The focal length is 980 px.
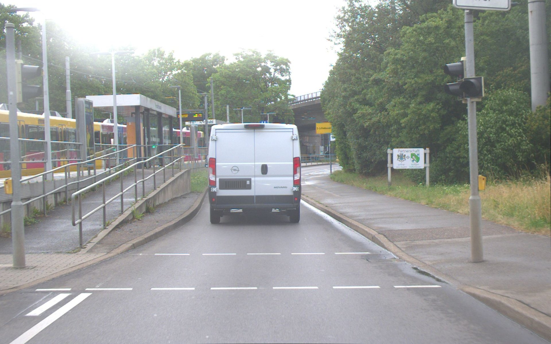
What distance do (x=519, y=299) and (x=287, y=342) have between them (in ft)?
8.48

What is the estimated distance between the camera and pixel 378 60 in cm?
4157

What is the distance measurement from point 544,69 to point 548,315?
22.3 m

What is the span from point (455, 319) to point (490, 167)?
22.6 metres

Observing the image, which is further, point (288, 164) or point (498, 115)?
point (498, 115)

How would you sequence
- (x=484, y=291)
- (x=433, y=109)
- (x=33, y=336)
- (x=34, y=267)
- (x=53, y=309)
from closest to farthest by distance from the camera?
(x=33, y=336)
(x=53, y=309)
(x=484, y=291)
(x=34, y=267)
(x=433, y=109)

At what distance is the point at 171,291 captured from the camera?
1082 centimetres

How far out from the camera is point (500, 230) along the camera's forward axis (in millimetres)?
16511

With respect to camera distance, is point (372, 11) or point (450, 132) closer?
point (450, 132)

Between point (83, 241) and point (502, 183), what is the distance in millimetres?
12297

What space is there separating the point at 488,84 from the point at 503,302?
25.1 m

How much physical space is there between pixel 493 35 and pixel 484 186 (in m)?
8.10

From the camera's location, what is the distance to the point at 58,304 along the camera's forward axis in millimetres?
9678

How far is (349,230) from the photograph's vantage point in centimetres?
1909

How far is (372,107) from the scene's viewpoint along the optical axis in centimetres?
3493

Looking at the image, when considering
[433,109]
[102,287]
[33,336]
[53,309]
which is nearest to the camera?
[33,336]

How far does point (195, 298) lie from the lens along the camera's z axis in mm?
10223

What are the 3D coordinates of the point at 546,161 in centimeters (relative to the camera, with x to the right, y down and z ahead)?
(796, -21, 2869)

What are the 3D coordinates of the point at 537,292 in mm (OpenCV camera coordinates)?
(2615, 1222, 9748)

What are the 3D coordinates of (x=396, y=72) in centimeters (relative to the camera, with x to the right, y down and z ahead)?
(453, -350, 3620)

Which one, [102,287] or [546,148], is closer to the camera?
[102,287]

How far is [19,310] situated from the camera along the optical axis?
30.7ft

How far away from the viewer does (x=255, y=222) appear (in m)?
20.9
